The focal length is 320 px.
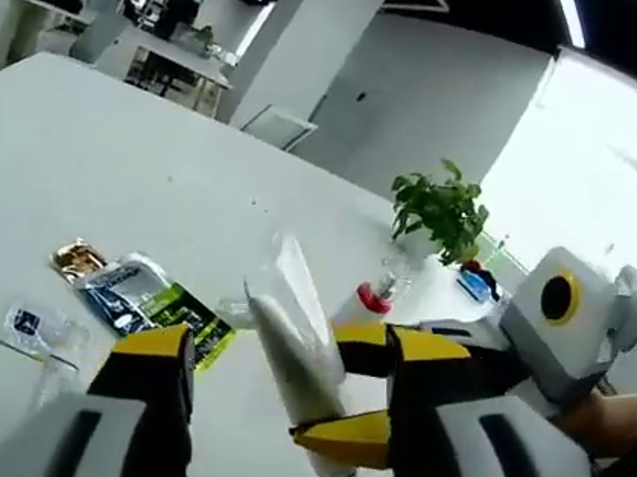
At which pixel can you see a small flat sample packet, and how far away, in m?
(38, 331), 0.193 m

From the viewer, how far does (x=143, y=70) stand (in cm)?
271.4

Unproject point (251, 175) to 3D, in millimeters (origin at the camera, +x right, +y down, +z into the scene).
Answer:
(-179, -168, 836)

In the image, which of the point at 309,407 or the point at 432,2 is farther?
the point at 432,2

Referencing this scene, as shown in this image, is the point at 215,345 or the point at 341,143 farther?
the point at 341,143

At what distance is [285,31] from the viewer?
94.27 inches

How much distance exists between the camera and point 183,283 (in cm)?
37.7

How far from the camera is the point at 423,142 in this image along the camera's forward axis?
2.843 m

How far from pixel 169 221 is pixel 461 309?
886mm

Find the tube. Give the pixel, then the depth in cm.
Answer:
(294, 348), 10.8 cm

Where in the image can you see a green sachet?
(146,303)

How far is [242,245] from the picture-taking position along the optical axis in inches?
21.04

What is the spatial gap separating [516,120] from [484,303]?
1.881 metres

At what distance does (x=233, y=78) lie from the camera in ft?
9.451

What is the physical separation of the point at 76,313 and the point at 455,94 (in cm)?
318.6

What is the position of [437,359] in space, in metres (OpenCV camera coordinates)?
(0.038, 0.039, 0.092)

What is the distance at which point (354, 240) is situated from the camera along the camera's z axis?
35.34 inches

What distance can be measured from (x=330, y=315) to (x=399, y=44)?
3.688 m

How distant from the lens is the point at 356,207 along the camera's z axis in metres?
1.222

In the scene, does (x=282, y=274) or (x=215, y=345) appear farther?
(x=215, y=345)
